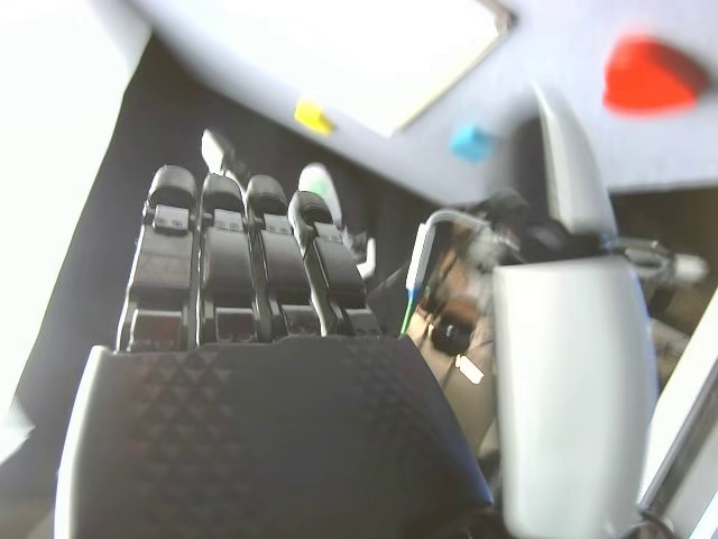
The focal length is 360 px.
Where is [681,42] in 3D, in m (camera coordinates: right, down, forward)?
(0.166, -0.124, 0.174)

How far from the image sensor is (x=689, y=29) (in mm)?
166

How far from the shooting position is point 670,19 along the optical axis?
0.166 meters

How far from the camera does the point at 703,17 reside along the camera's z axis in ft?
0.518

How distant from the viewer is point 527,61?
0.240 meters

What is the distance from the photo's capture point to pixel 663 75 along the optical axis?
190 millimetres

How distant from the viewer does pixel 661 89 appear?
19.5 centimetres

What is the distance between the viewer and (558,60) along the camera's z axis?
227mm

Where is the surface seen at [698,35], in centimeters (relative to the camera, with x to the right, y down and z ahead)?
(16.9, -12.3, 16.7)

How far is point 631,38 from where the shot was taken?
18.6 cm

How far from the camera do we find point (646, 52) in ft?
0.612
